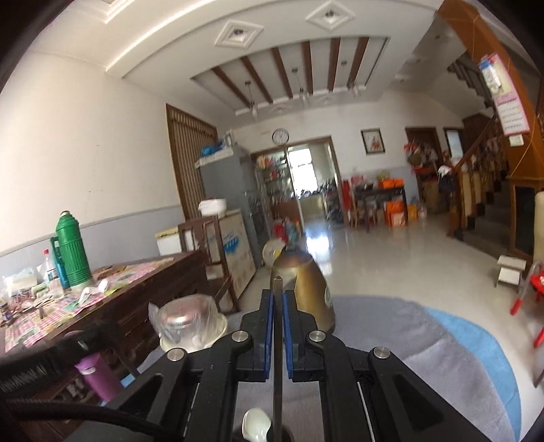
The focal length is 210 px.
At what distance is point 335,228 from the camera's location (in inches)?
167.88

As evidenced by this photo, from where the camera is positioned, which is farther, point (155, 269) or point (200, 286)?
point (200, 286)

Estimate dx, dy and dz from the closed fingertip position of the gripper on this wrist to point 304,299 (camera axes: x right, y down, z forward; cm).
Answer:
(5.9, 8.9, 29.1)

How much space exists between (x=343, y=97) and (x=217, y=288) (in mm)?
4046

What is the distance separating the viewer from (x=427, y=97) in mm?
3003

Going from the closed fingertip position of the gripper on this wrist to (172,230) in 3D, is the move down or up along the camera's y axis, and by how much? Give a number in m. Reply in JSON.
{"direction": "up", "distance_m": 0.110}

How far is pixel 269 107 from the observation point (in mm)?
3392

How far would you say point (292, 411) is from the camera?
269mm

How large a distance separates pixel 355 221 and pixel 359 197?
1.710ft

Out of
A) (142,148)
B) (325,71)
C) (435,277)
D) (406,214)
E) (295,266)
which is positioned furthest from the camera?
(406,214)

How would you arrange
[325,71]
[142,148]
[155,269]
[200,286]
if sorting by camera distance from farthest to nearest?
1. [325,71]
2. [142,148]
3. [200,286]
4. [155,269]

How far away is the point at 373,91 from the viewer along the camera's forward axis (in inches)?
118.00

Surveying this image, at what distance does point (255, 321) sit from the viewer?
9.0 centimetres

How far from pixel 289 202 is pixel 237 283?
278.8 cm

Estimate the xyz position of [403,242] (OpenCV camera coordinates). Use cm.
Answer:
(180.9, 4.1, 254.4)

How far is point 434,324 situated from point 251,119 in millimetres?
4519

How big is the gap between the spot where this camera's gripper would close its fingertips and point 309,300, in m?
0.312

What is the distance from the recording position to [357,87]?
2.256 metres

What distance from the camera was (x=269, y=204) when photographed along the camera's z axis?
436.9 cm

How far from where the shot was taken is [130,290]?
485 millimetres

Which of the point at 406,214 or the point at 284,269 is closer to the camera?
the point at 284,269

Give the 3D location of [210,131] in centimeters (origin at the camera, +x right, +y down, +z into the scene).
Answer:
(-117.7, -196.2, 331.1)

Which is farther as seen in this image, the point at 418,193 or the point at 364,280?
the point at 418,193

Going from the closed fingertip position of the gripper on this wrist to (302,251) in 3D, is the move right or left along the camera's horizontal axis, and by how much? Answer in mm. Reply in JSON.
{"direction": "right", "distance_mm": 58}

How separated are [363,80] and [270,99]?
174.0 cm

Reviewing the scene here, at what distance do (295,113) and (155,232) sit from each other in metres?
3.702

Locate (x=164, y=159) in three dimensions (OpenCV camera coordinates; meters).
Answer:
(-1.289, -0.925, 2.066)
